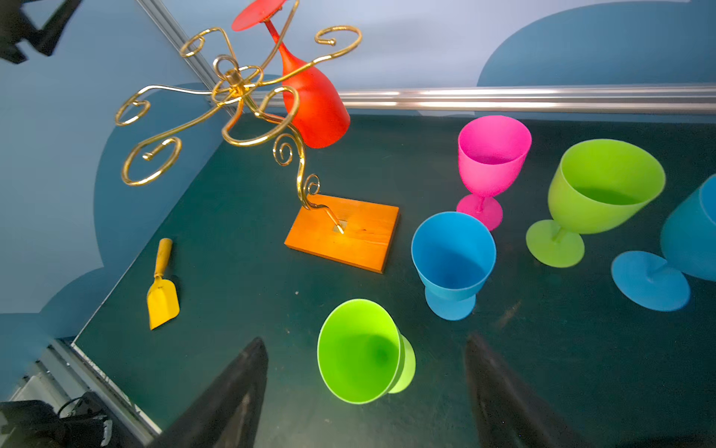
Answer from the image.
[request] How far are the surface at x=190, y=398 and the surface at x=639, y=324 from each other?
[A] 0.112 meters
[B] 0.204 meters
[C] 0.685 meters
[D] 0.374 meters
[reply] [C] 0.685 meters
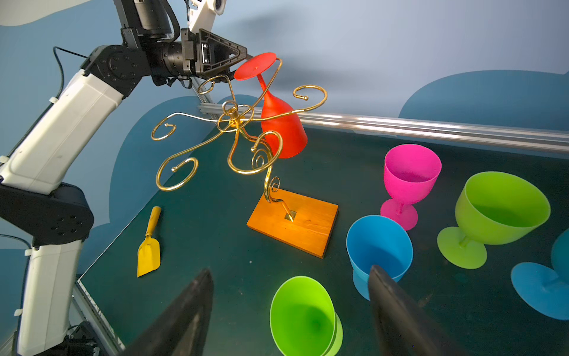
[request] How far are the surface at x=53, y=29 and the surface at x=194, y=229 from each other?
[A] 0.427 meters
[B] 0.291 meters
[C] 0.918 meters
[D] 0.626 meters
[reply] [D] 0.626 meters
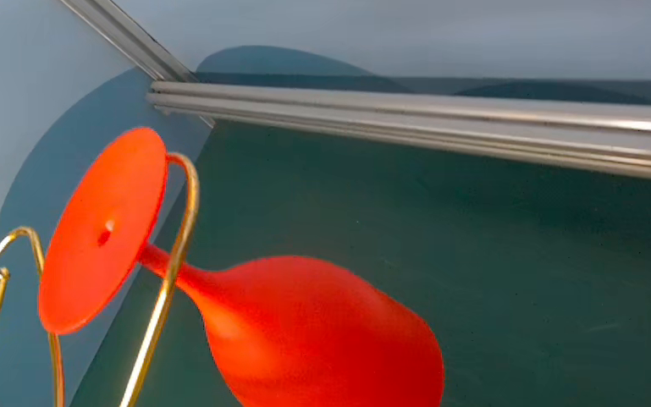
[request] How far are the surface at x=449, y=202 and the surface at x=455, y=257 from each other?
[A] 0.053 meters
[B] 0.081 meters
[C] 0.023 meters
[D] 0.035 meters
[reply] [A] 0.053 meters
